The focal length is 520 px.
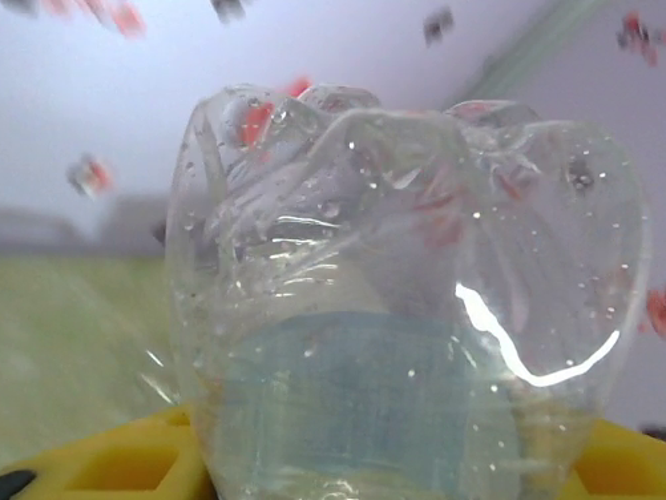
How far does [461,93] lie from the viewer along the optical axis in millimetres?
749

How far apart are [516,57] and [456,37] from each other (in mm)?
126

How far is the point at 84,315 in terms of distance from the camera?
1.764 feet

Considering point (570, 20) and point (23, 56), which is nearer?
point (23, 56)

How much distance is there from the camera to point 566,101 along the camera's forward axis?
2.235 feet

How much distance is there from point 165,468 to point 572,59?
29.75 inches

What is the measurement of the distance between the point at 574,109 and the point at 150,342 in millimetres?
601

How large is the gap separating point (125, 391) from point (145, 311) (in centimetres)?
10.1

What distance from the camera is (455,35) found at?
632 mm

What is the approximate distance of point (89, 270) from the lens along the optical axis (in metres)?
0.577

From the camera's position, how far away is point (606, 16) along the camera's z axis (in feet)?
2.133

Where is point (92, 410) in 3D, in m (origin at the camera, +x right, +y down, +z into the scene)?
(-0.215, 0.143, 0.483)

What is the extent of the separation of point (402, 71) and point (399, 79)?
12 mm

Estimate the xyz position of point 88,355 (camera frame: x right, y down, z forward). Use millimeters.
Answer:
(-233, 100, 514)

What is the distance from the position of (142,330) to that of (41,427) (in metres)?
0.144

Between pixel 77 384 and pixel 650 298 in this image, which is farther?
pixel 650 298

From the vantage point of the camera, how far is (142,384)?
1.744 feet

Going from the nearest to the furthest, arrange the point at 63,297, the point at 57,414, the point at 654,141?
the point at 57,414 → the point at 63,297 → the point at 654,141

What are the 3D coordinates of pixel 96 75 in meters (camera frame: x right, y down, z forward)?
(-0.198, -0.147, 0.439)

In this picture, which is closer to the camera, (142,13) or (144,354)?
(142,13)

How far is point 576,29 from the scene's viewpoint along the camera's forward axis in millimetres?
675

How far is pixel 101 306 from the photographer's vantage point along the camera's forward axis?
558 millimetres

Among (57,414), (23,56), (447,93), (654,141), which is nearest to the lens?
(23,56)
